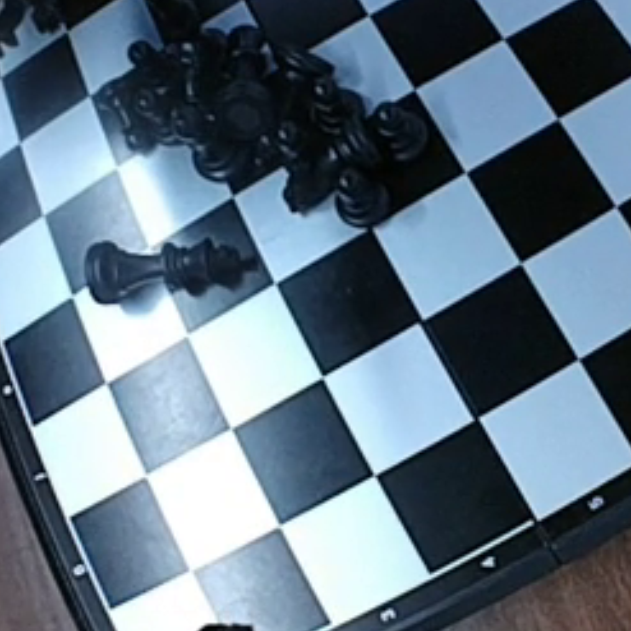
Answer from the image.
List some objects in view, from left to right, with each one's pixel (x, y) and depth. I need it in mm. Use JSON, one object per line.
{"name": "black chess piece", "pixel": [113, 274], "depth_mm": 245}
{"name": "black chess piece", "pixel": [152, 126], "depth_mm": 269}
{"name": "black chess piece", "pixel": [190, 126], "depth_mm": 257}
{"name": "black chess piece", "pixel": [197, 62], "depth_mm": 257}
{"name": "black chess piece", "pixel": [215, 159], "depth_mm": 257}
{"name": "black chess piece", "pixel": [215, 47], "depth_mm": 266}
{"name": "black chess piece", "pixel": [243, 111], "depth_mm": 247}
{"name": "black chess piece", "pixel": [243, 39], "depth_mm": 265}
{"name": "black chess piece", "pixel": [295, 141], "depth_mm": 243}
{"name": "black chess piece", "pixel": [297, 62], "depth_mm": 252}
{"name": "black chess piece", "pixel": [310, 182], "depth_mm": 248}
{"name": "black chess piece", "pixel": [330, 106], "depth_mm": 248}
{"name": "black chess piece", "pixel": [356, 144], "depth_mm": 243}
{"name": "black chess piece", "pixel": [361, 200], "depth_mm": 244}
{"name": "black chess piece", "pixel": [399, 131], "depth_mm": 248}

